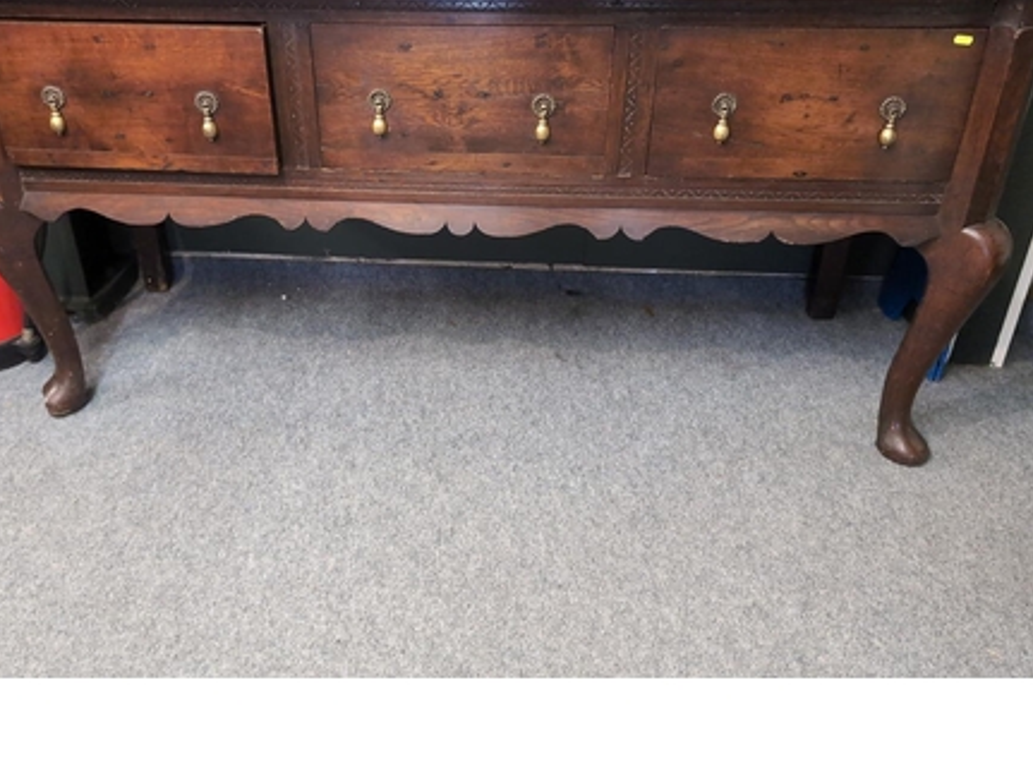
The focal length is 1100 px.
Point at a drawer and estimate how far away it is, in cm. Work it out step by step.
Position in the image: (811, 104)
Endpoints: (655, 109), (971, 97)
Apparent span = √((971 - 655)² + (109 - 97)²) = 316 px
True span ≈ 45.7 cm
Depth = focal length × true span / apparent span = 1100 × 45.7 / 316 = 159.1 cm
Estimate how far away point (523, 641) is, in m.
1.56
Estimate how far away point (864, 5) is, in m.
1.54
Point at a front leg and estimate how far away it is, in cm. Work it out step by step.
Position in the image: (938, 327)
Endpoints: (885, 454), (988, 221)
Apparent span = √((988 - 885)² + (454 - 221)²) = 255 px
True span ≈ 39.3 cm
Depth = focal length × true span / apparent span = 1100 × 39.3 / 255 = 169.5 cm
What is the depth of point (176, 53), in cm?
162.4
